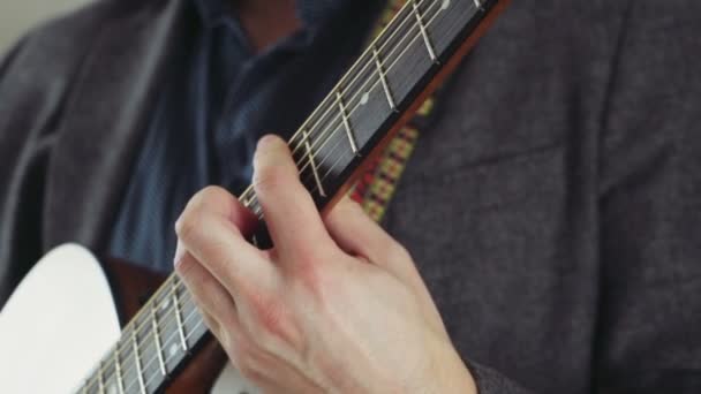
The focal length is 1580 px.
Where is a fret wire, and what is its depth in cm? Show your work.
Position in the image: (157, 341)
Edges: (151, 304), (164, 376)
Size in pixels = √((164 − 151)² + (376 − 304)²) = 73 px
True size ≈ 5.0 cm
Depth = focal length × true size ÷ size in pixels = 1580 × 5.0 ÷ 73 = 108.2 cm
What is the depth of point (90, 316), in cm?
120.7
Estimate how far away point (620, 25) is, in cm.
125.2
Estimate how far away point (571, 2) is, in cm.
127.6
